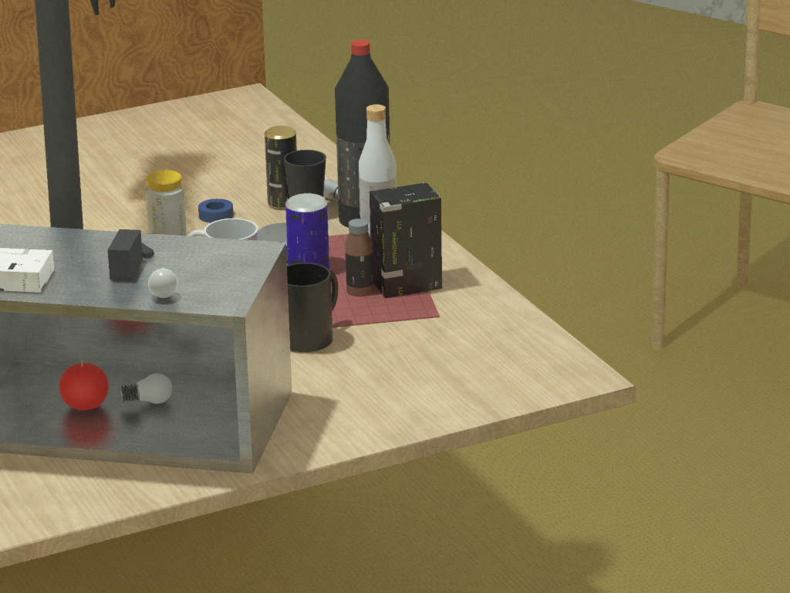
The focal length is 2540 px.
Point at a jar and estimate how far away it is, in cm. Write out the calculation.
Pixel: (166, 203)
Endpoints: (146, 204), (184, 202)
Apparent size = sqrt((184 - 146)^2 + (204 - 202)^2) = 38 px
True size: about 6.0 cm
Depth = focal length * true size / apparent size = 2540 * 6.0 / 38 = 401.1 cm
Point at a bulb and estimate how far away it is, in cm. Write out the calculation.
Pixel: (147, 390)
Endpoints: (118, 388), (171, 388)
Apparent size = 171 - 118 = 53 px
True size: about 7.5 cm
Depth = focal length * true size / apparent size = 2540 * 7.5 / 53 = 359.4 cm
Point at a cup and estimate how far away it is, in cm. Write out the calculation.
Pixel: (305, 172)
Endpoints: (286, 174), (324, 172)
Apparent size = sqrt((324 - 286)^2 + (174 - 172)^2) = 38 px
True size: about 6.2 cm
Depth = focal length * true size / apparent size = 2540 * 6.2 / 38 = 414.4 cm
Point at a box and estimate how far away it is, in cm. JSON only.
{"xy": [125, 255], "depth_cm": 346.6}
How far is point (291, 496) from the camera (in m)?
5.11
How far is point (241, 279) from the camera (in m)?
3.48
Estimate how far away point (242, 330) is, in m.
3.38
